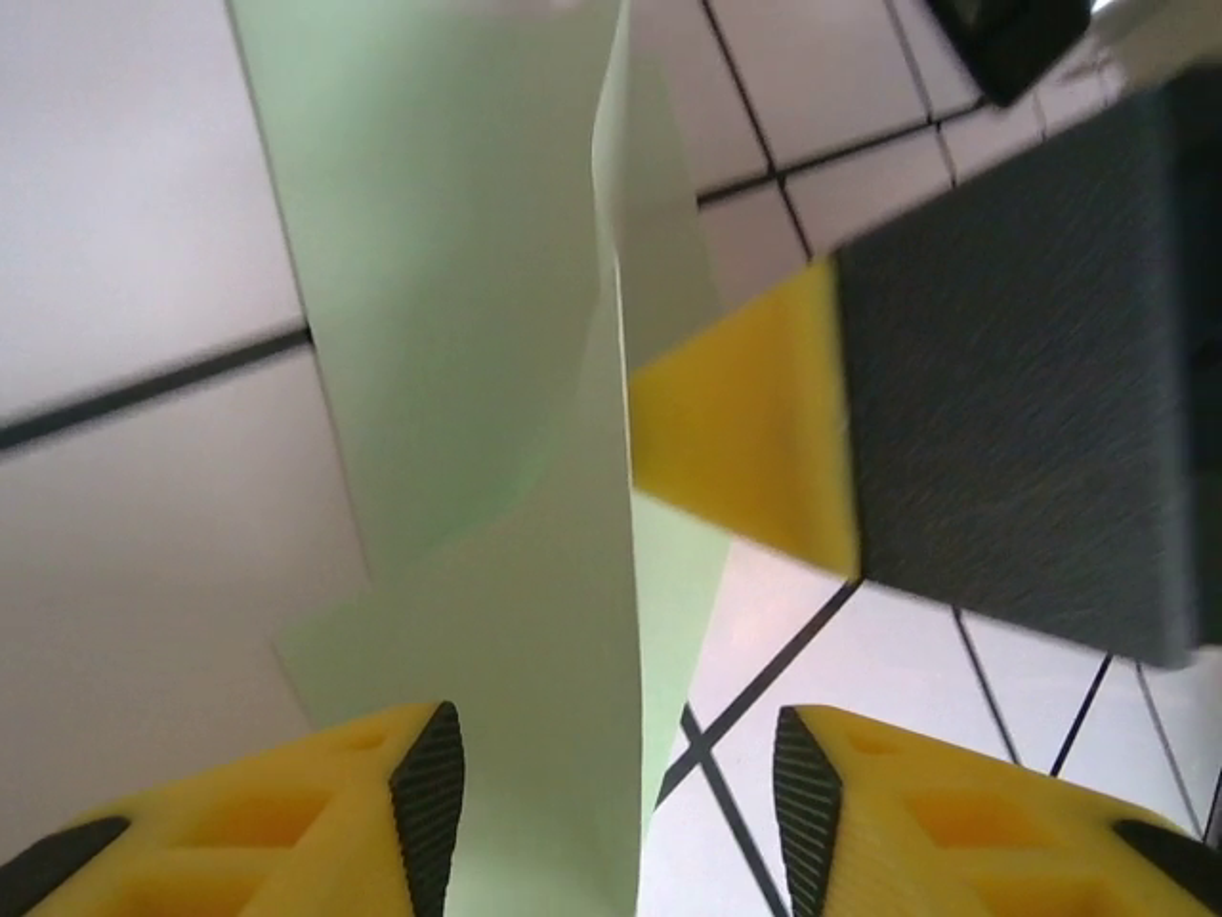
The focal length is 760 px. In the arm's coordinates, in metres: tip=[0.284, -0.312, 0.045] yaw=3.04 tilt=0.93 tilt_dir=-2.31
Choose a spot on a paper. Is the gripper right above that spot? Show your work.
Paper: at (478, 383)
Spot straight below the gripper: (476, 717)
Error right in the picture: about -0.004 m
Error up in the picture: about 0.056 m
Picture right, in the arm's axes = (cos(yaw), sin(yaw)) = (cos(3.04), sin(3.04)) = (-0.995, 0.101)
Picture up, in the arm's axes = (-sin(yaw), cos(yaw)) = (-0.101, -0.995)
Move = error right * picture right + error up * picture up = -0.004 * (-0.995, 0.101) + 0.056 * (-0.101, -0.995) = (-0.002, -0.056) m
Goal = tip + move = (0.284, -0.312) + (-0.002, -0.056) = (0.282, -0.368) m
Distance to move = sqrt((-0.002)^2 + (-0.056)^2) = 0.056 m
Lined up (within 0.02 m)? 0.056 >= 0.02, so no
